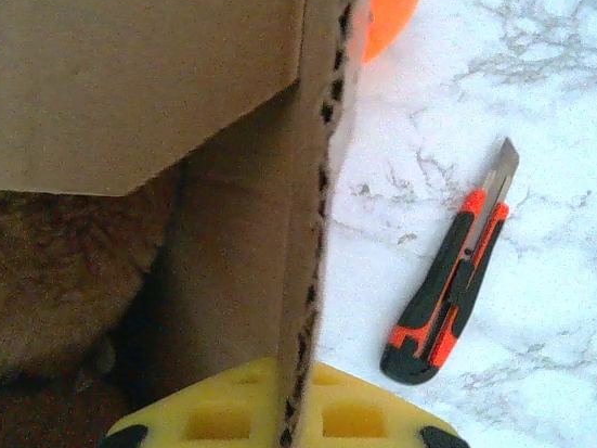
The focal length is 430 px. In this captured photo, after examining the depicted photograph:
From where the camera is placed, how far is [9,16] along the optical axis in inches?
2.69

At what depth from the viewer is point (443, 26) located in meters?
0.31

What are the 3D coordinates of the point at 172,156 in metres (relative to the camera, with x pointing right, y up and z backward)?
(-0.027, 0.014, -0.090)

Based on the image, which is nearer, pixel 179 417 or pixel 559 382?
pixel 179 417

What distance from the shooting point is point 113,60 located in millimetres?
78

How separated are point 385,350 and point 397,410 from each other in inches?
9.11

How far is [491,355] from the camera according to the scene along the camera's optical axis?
1.029 ft

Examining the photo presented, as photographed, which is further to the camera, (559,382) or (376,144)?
(559,382)

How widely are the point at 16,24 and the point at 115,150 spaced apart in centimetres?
2.6

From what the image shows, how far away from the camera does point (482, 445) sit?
31.1cm

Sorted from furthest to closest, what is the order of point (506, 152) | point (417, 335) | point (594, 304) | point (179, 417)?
point (594, 304), point (506, 152), point (417, 335), point (179, 417)

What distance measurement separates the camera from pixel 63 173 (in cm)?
7.8

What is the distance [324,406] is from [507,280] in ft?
0.94

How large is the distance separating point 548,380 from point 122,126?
1.164 feet

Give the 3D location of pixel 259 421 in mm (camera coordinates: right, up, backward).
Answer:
(-6, -31, -67)

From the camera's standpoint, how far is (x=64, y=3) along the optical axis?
0.235 ft

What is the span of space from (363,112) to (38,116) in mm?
246

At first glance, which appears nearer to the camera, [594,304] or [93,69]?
[93,69]

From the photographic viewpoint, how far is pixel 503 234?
12.51 inches

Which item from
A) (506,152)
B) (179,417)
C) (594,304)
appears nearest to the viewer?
(179,417)

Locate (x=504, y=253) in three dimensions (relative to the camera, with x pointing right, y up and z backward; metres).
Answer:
(0.151, -0.021, -0.318)

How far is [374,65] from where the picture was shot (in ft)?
0.98

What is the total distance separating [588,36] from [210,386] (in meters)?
0.40
